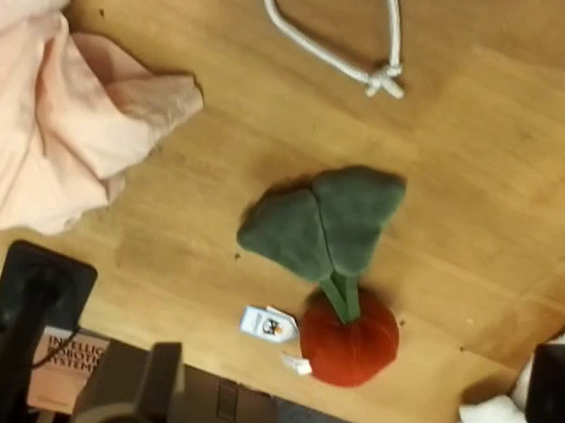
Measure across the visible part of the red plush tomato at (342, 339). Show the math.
Real size ≈ 7.9 cm
Edges: (300, 341), (398, 337)
Size in the image = √((398 − 300)² + (341 − 337)²) = 98 px
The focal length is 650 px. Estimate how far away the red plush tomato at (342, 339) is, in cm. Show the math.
Depth = focal length × real size / size in the image = 650 × 7.9 / 98 = 52.4 cm
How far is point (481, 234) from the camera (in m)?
0.50
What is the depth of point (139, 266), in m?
0.55
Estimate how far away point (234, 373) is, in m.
0.63
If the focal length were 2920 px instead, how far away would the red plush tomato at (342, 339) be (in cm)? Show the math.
Depth = focal length × real size / size in the image = 2920 × 7.9 / 98 = 235.4 cm
